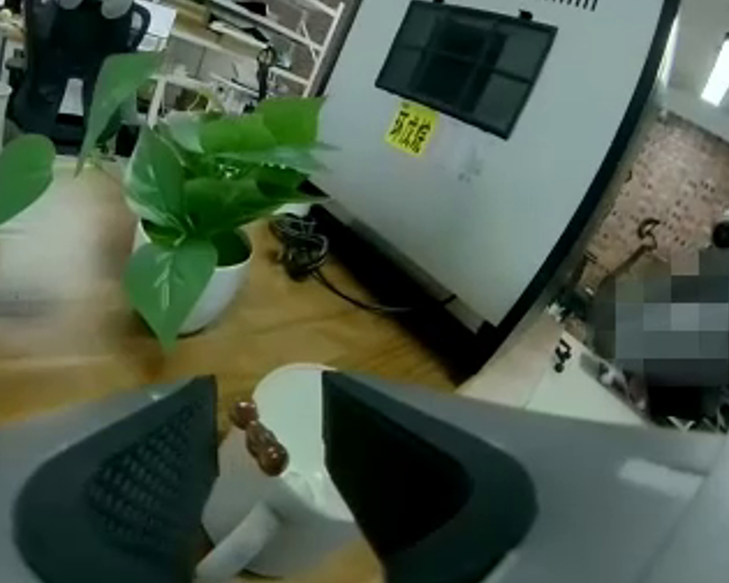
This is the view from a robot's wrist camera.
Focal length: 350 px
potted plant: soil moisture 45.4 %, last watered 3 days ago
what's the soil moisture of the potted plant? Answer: the potted plant's soil moisture is 45.4 %.
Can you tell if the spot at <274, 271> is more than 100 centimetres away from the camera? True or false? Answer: false
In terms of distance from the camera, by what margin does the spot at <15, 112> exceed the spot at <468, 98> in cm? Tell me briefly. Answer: The gap is 43.3 centimetres.
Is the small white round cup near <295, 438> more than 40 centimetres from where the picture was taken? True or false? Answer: false
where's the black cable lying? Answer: it's on the wooden table, next to the potted plant.
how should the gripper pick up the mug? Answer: gently, keeping it upright
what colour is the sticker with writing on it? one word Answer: yellow
